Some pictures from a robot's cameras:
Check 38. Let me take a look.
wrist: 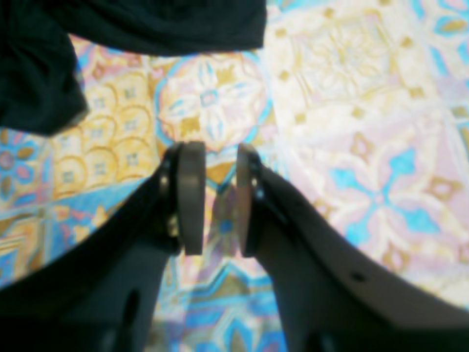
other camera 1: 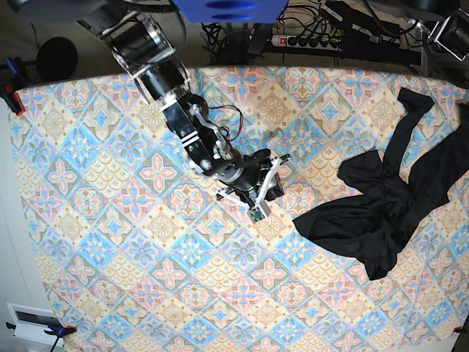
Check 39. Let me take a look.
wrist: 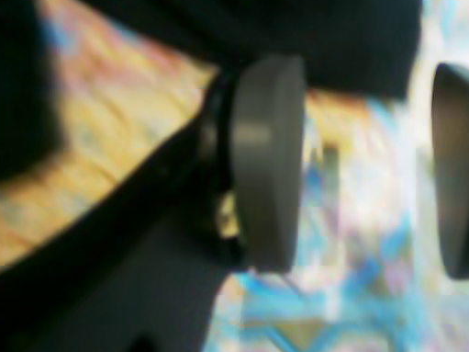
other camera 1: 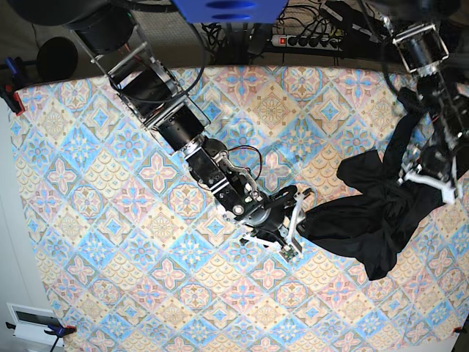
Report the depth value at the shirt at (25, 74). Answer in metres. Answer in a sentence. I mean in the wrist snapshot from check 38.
The shirt at (25, 74) has a depth from the camera of 0.209 metres.
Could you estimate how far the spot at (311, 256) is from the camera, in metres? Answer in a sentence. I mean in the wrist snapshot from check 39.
The spot at (311, 256) has a depth from the camera of 0.191 metres.
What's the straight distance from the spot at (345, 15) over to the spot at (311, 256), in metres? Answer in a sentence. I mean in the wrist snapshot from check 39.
The segment joining the spot at (345, 15) and the spot at (311, 256) has a length of 0.094 metres.
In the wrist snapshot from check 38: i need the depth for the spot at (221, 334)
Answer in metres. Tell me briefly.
The spot at (221, 334) is at a depth of 0.154 metres.
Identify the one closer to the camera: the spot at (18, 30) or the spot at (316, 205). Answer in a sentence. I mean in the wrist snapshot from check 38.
Between the spot at (18, 30) and the spot at (316, 205), the one that comes first in depth is the spot at (316, 205).
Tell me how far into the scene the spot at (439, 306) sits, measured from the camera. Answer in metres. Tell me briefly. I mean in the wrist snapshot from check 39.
The depth of the spot at (439, 306) is 0.175 metres.
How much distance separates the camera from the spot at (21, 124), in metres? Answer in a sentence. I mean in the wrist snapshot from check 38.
The estimated depth of the spot at (21, 124) from the camera is 0.205 metres.
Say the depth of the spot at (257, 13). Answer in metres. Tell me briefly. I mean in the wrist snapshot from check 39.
The spot at (257, 13) sits 0.200 metres from the camera.
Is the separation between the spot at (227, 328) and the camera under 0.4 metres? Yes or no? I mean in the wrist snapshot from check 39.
yes
